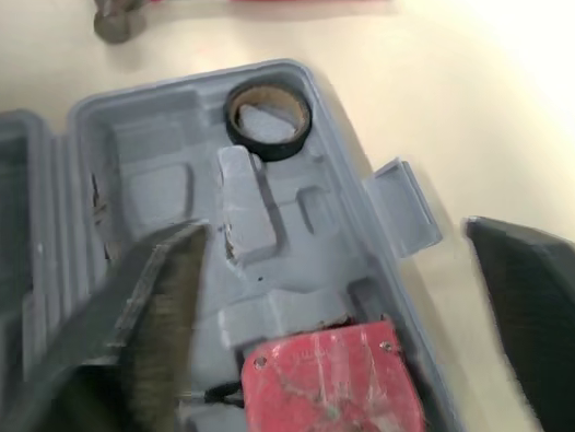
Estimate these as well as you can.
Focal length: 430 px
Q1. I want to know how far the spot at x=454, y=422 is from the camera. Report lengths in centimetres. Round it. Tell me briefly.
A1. Around 15 cm.

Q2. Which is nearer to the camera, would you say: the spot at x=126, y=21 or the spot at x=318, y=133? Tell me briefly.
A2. The spot at x=318, y=133, by the look of it.

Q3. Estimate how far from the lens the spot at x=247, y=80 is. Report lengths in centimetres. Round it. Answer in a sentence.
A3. Its depth is about 22 cm.

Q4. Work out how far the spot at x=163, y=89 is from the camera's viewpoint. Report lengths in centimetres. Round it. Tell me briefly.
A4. 21 cm from the camera.

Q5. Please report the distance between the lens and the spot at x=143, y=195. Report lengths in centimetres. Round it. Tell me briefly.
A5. Estimated at 20 cm.

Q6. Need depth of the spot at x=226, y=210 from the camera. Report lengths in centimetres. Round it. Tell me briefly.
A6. Roughly 19 cm from the viewpoint.

